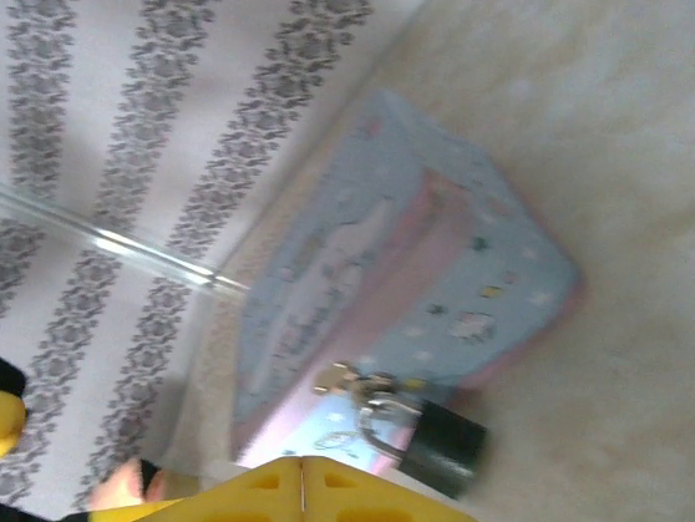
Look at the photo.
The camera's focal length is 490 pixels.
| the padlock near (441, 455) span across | 3.2 cm. |
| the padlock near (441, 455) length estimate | 5.1 cm. |
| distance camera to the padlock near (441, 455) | 19.5 cm. |
